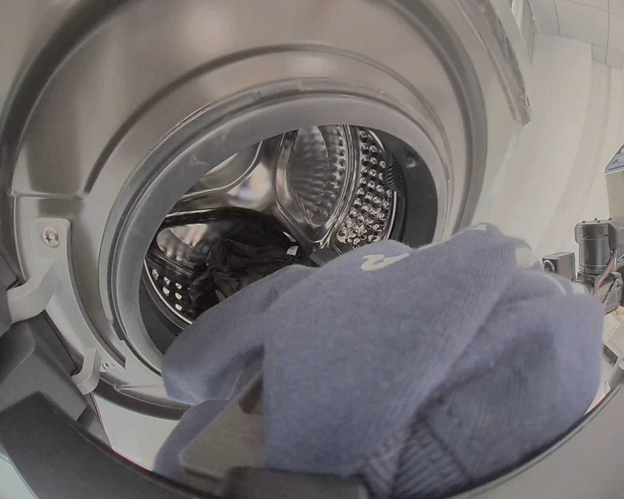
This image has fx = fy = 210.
larger camera distance point (x=411, y=117) or point (x=153, y=126) - point (x=411, y=117)
point (x=224, y=50) ↔ point (x=153, y=126) distance - 4 cm
closer one (point (x=224, y=50), point (x=323, y=83)) - point (x=224, y=50)
point (x=157, y=115) camera distance - 6 cm
farther one between point (x=369, y=69) and point (x=189, y=68) - point (x=369, y=69)
Distance (point (x=411, y=117), point (x=157, y=115)) - 13 cm
